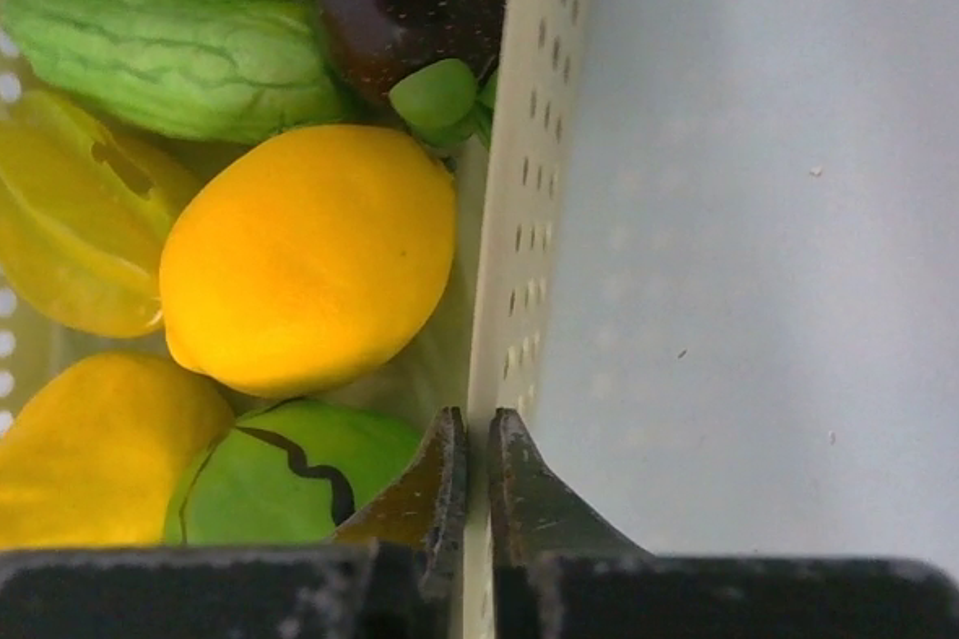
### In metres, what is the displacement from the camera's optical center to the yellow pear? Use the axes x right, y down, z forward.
(-0.115, 0.033, 0.192)

